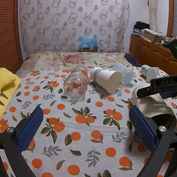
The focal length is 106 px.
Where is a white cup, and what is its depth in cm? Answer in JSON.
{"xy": [106, 78], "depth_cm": 28.8}
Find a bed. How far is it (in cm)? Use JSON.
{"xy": [83, 134], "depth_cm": 19.7}
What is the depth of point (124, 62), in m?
1.296
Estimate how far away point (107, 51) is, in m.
2.261
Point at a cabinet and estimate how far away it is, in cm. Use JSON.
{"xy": [154, 54], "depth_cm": 151.6}
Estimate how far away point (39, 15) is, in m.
1.698
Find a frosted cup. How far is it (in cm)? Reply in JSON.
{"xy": [124, 72], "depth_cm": 33.9}
